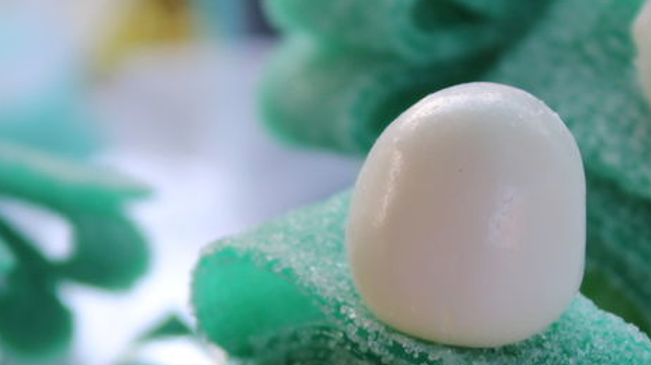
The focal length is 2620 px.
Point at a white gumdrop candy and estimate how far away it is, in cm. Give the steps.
Position in the image: (469, 219)
Edges: (437, 340), (506, 88)
Apparent span = √((506 − 437)² + (340 − 88)²) = 261 px
Real span ≈ 2.1 cm
Distance from the camera = focal length × real span / apparent span = 2620 × 2.1 / 261 = 21.1 cm
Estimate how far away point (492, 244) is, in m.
0.212
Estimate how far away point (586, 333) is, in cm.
21.9
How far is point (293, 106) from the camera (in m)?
0.283
